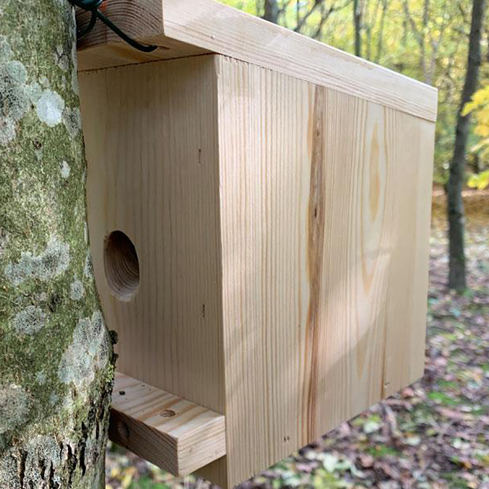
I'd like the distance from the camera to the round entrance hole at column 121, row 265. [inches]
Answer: 18.4
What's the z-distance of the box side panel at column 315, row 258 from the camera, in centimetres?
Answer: 44.7
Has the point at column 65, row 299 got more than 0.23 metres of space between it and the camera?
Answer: yes
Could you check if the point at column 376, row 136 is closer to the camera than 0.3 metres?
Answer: no
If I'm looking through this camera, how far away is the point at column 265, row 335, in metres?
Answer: 0.424
